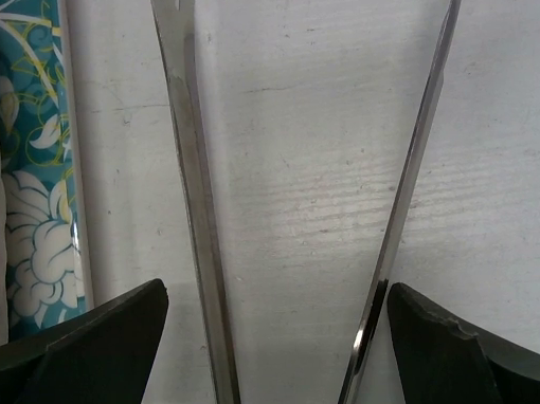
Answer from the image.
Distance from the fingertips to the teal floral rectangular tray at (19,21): 16 centimeters.
